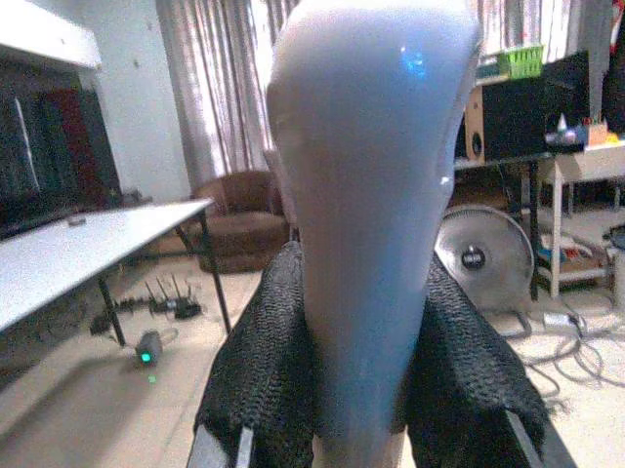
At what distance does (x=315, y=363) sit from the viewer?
2.57 inches

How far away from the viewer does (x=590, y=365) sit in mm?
1253

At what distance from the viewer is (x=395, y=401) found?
0.067 meters

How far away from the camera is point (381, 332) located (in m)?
0.059

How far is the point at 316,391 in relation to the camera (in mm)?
67

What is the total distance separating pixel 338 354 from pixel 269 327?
1.2cm

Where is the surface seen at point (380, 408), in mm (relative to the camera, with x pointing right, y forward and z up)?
(11, 66, -29)

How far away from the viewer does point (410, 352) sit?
6.4 cm

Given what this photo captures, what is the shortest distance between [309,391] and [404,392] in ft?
0.059

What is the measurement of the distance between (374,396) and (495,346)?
0.021 metres

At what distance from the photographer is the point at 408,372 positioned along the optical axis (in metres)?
0.066

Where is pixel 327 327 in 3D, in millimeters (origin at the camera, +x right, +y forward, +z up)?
(2, 61, -14)

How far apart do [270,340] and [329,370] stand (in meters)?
0.011

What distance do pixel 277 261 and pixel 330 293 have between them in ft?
0.079

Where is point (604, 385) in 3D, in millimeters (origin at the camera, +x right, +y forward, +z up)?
(846, 1167, -439)

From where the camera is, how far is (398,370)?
64mm

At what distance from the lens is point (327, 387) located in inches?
2.59

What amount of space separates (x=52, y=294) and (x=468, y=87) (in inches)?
33.61
